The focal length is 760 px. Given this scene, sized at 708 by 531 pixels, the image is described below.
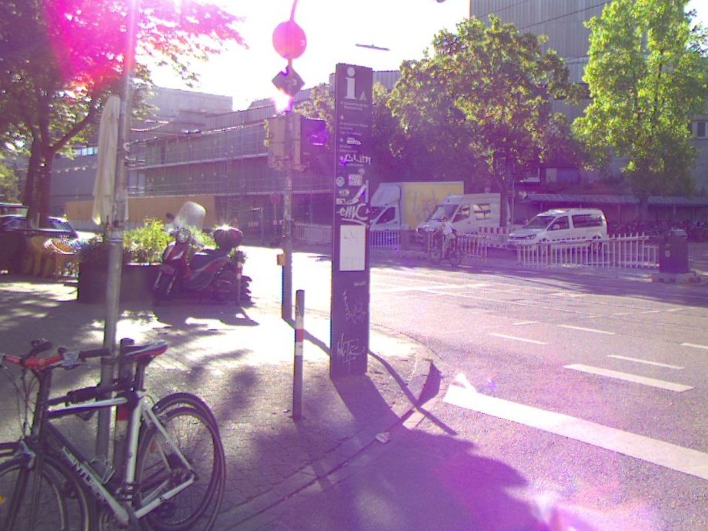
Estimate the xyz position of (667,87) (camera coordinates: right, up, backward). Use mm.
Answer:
(18440, 10077, -43401)

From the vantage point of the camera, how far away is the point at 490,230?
114 ft

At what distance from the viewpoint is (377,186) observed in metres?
42.2

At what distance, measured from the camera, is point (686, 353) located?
335 inches

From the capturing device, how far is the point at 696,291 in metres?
15.9

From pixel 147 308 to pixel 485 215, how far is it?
28030 mm

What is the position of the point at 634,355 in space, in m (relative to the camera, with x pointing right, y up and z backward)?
(3.15, -0.97, -8.46)

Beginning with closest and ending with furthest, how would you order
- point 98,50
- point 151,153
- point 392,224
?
1. point 98,50
2. point 392,224
3. point 151,153

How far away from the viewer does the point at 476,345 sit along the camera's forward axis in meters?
9.23

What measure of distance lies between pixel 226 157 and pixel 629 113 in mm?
34025

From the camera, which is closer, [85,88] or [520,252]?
[85,88]

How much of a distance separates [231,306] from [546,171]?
6397 centimetres

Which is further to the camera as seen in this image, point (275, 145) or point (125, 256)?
point (125, 256)

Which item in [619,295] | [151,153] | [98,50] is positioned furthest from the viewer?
[151,153]

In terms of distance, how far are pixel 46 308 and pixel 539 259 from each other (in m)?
19.1

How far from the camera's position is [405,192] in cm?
4153

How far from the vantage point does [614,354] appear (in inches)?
334

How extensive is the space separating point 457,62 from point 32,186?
18335 mm

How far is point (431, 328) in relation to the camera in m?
10.7

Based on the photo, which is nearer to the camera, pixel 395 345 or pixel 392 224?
pixel 395 345

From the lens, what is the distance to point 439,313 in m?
12.2

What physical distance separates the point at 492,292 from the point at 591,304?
2333mm

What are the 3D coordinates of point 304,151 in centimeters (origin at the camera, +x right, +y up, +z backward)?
(-75, 167, -1144)
